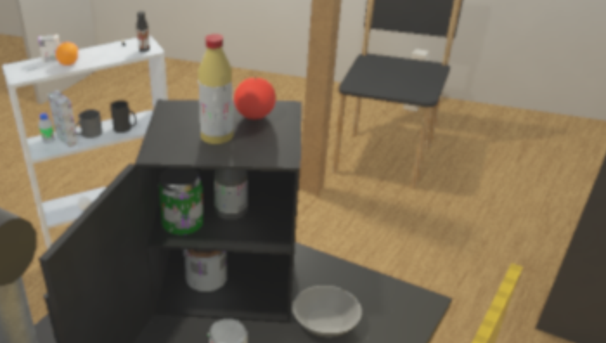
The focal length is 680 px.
- For this image, determine the depth of the jar seen at 205,269. In meters, please. Digits only.
= 1.37
- How much further from the lens than the bowl seen at 326,310 is point 502,330? In meters, please. Digits only.
= 1.30
- Could you figure out which of point 298,317 and the bottle seen at 215,92 is farther away?
= point 298,317
- Which object lies further away from the lens, point 196,326 or point 4,248?
= point 196,326
